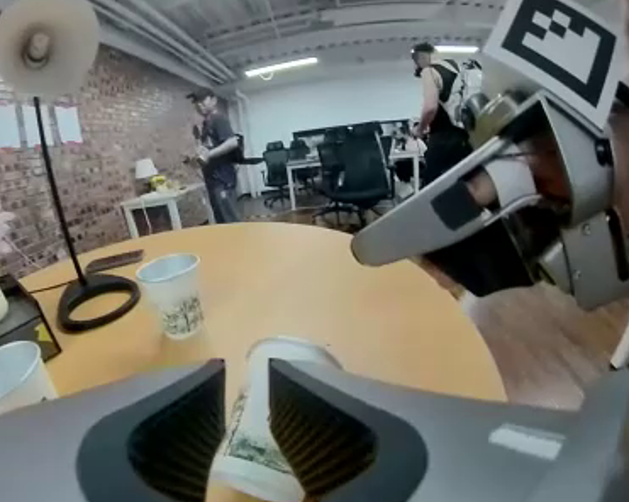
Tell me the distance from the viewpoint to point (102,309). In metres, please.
It's about 0.313 m away.
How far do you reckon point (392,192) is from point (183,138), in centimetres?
Around 279.0 cm, point to point.
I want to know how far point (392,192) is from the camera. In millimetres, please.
It's roughly 2347 mm from the lens.
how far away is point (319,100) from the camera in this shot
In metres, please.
Around 4.671 m.
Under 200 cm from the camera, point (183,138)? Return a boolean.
false
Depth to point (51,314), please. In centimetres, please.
Maybe 28.3 cm.
